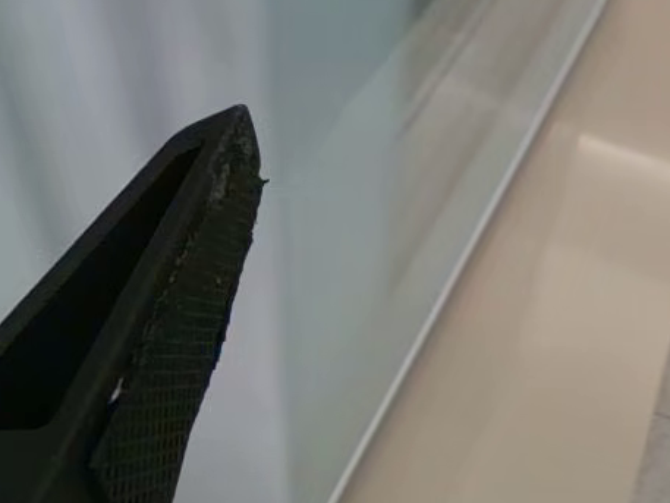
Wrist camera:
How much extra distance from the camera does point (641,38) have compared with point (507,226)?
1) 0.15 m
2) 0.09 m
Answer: 2
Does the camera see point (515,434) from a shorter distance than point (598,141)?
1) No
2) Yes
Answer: 2
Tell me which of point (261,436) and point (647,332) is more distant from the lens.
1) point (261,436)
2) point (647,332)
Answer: 2
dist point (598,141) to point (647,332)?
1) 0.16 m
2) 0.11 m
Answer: 2
